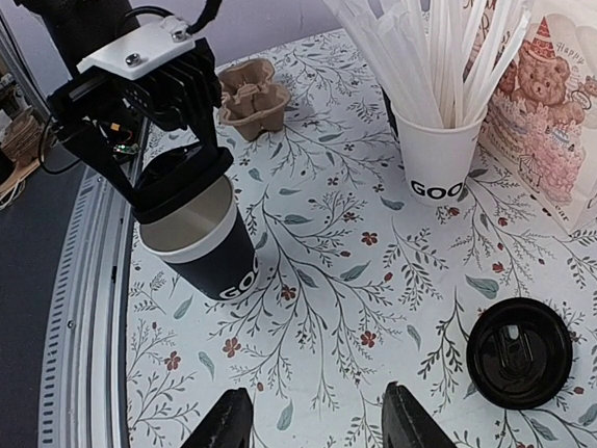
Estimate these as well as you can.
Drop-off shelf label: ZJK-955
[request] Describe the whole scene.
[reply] A black robotic gripper holds a black lid at the rim of a tilted black and white paper cup on a table with a floral pattern. Another cup holds white straws or sticks, and a second black lid lies on the table. A brown molded cardboard holder and a bag printed with teddy bears are near the back.
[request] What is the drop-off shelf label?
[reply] It's ZJK-955.
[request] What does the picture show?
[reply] A robotic gripper is holding a black lid against a paper cup on a floral-patterned table.
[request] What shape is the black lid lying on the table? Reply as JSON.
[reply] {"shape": "round"}
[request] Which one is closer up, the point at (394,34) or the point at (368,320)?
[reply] The point at (394,34).
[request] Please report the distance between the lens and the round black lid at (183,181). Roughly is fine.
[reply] 0.23 metres.
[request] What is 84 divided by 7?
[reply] 84 divided by 7 is 12.
